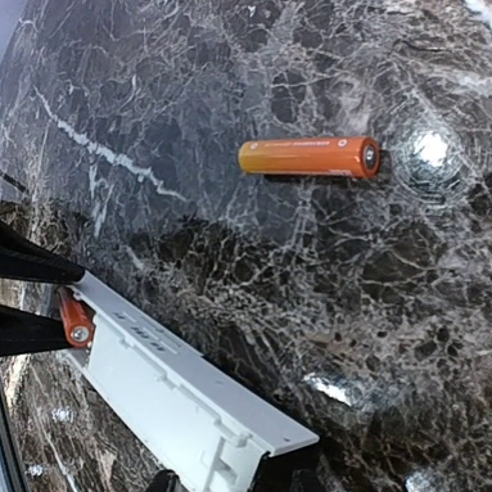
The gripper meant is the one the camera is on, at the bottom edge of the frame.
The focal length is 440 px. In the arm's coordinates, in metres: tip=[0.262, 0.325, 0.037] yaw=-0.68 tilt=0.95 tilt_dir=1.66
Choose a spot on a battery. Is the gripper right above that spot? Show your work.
Battery: pixel (344, 156)
Spot straight below the gripper: (245, 486)
Offset right in the picture ≈ 0.022 m
Offset up in the picture ≈ 0.079 m
Picture right, in the arm's axes = (cos(yaw), sin(yaw)) = (cos(-0.68), sin(-0.68)) = (0.778, -0.629)
Picture up, in the arm's axes = (-sin(yaw), cos(yaw)) = (0.629, 0.778)
Move = offset right * picture right + offset up * picture up = 0.022 * (0.778, -0.629) + 0.079 * (0.629, 0.778) = (0.067, 0.048) m
New position = tip + move = (0.262, 0.325) + (0.067, 0.048) = (0.329, 0.373) m
Distance to move = sqrt(0.067^2 + 0.048^2) = 0.082 m
Lined up (within 0.02 m)? 0.082 >= 0.02, so no
